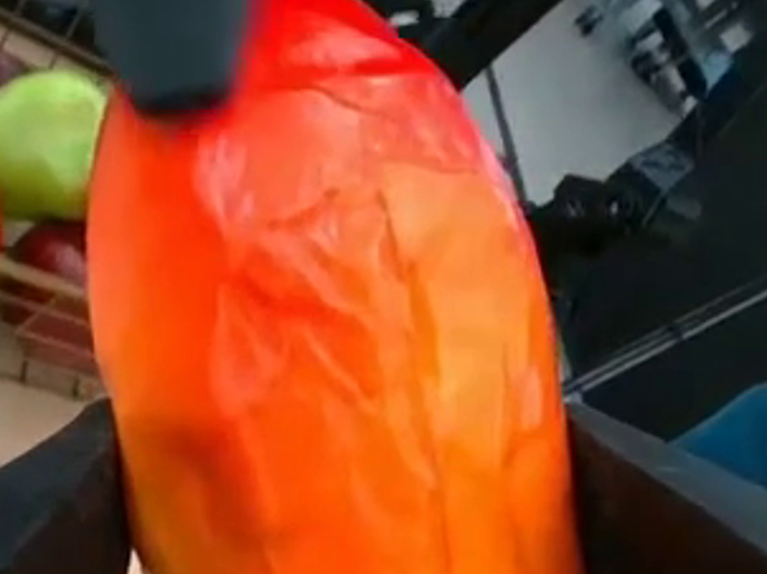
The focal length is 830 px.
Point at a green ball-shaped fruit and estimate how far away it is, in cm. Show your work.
Position in the image: (34, 123)
Edges: (16, 219), (43, 72)
Size in the image = sqrt((43 - 16)^2 + (219 - 72)^2) = 149 px
Real size: about 7.0 cm
Depth = focal length * real size / size in the image = 830 * 7.0 / 149 = 39.0 cm
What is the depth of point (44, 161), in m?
0.365
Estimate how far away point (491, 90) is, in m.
3.364
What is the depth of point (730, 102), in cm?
63.3
